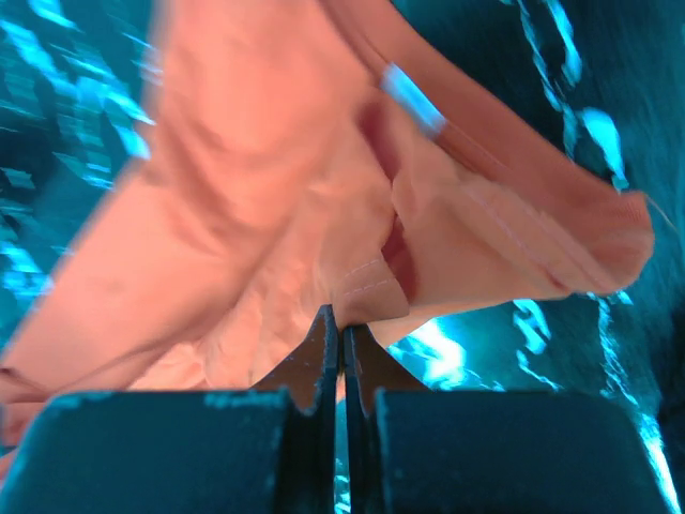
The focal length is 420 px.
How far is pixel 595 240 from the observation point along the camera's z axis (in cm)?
16.9

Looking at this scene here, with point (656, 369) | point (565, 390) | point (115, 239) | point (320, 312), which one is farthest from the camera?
point (115, 239)

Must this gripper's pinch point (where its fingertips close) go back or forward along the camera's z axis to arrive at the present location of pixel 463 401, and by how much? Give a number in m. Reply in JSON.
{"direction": "back", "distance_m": 0.116}

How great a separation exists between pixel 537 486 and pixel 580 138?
0.173 metres

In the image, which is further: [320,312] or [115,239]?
[115,239]

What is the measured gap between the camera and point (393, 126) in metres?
0.181

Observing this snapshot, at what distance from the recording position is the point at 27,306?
0.381 m

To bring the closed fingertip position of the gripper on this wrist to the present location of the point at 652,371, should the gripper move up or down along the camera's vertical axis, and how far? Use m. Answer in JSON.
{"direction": "down", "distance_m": 0.032}

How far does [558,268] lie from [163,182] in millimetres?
205

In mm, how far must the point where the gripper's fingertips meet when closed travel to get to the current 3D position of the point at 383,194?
62

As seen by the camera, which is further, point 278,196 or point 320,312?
point 278,196

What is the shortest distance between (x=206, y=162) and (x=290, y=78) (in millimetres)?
66

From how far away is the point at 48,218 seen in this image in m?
0.317

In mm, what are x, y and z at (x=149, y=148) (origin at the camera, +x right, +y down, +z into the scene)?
(-111, -64, 234)

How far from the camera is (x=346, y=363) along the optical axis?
9.7cm

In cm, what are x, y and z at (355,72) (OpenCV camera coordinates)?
(0.4, -8.3, 18.2)

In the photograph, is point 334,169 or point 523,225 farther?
point 334,169

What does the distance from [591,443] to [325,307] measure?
0.377 feet

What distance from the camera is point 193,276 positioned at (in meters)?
0.264

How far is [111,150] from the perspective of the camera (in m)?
0.264

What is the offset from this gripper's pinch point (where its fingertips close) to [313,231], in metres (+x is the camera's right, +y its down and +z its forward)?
(-0.015, -0.034, 0.058)

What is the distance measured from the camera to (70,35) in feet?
0.790

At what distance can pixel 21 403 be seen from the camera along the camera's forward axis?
0.432 metres

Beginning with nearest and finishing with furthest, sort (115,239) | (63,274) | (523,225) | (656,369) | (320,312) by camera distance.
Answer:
(320,312), (523,225), (656,369), (115,239), (63,274)

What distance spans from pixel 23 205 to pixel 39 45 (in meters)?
0.130

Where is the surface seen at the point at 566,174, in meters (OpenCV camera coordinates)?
(0.090, -0.036, 0.171)

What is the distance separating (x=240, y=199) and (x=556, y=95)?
0.157 m
